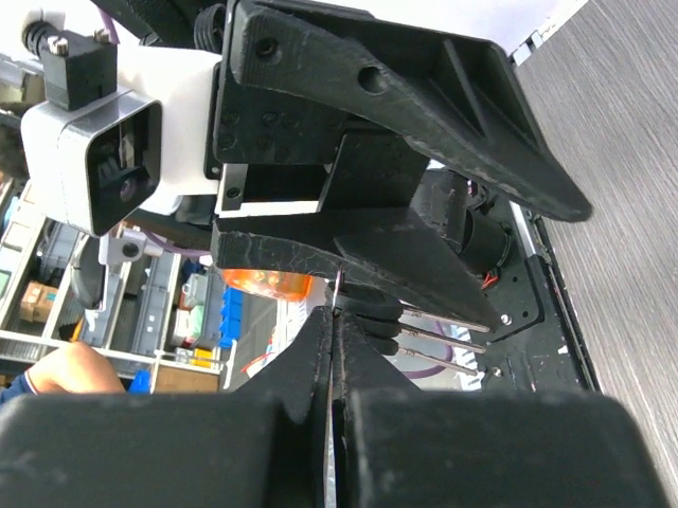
Input: Work out which of point column 204, row 77 and point column 267, row 314 is closer to the camera.
Output: point column 204, row 77
Input: Guess how far point column 531, row 198 is from the lens. Measure in cm.
Output: about 13.8 cm
Input: Distance from camera to point column 58, row 339: does it exceed 200 cm?
Output: yes
